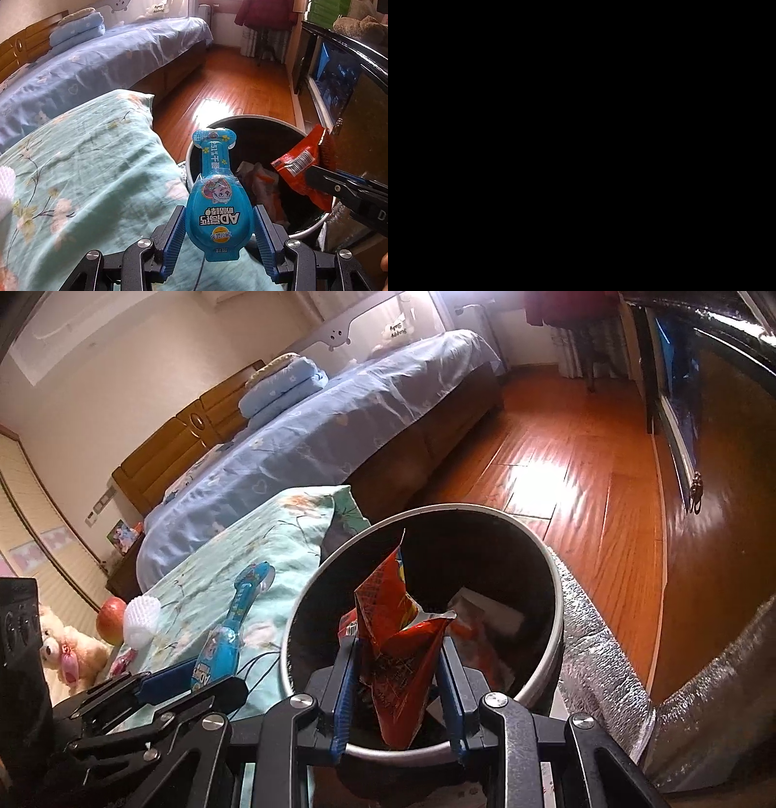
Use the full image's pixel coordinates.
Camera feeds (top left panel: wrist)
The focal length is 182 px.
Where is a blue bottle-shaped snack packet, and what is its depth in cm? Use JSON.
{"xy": [218, 203], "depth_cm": 11.3}
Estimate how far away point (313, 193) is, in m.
0.153
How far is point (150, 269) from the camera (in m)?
0.065
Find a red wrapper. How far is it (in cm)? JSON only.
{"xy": [301, 161], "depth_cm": 15.7}
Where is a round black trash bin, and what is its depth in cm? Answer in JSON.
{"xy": [256, 139], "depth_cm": 30.7}
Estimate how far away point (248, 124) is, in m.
0.289
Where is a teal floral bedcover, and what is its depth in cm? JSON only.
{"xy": [80, 176], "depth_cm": 16.7}
